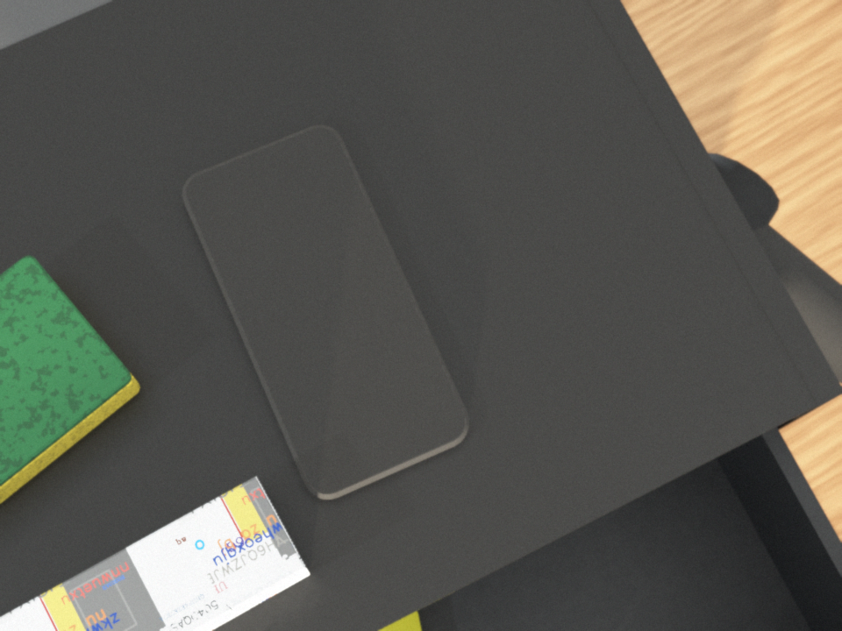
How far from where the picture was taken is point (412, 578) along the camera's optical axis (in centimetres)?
62.8

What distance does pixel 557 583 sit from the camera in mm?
754

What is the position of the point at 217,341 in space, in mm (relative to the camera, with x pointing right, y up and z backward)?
(-89, -11, -649)

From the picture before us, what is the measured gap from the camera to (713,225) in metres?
0.67

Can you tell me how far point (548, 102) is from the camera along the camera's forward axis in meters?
0.68

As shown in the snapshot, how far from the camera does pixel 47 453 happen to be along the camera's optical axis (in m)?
0.62

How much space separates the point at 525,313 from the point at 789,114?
81.5cm

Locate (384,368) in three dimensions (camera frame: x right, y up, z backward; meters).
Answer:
(-0.016, -0.023, -0.640)

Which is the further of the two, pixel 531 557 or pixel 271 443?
pixel 531 557

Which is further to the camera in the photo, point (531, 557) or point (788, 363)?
point (531, 557)

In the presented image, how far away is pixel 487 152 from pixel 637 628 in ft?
0.85

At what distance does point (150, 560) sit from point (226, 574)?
3.1 centimetres

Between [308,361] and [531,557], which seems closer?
[308,361]

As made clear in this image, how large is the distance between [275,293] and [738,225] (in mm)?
211

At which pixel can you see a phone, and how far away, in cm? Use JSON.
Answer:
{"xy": [324, 312], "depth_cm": 64.5}

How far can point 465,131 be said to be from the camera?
0.68 m

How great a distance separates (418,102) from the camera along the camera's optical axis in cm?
67.8

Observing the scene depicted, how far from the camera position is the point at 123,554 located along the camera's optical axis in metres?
0.59
